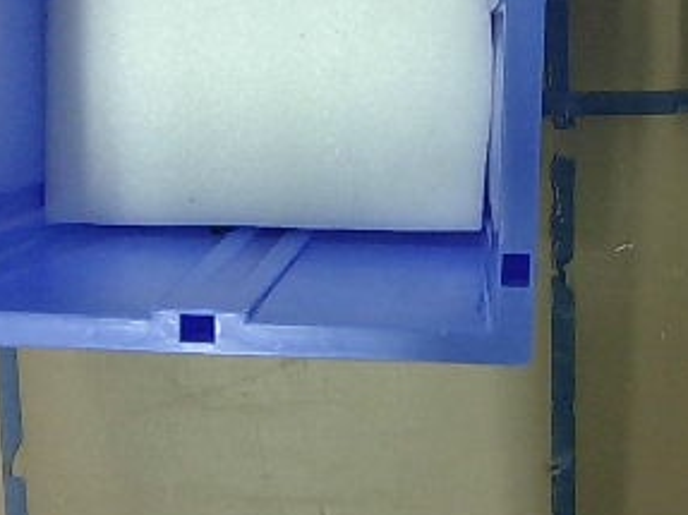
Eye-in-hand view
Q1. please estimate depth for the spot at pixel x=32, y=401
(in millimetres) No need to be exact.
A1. 503

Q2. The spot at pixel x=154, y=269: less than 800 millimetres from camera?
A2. Yes.

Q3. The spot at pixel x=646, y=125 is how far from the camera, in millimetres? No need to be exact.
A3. 442

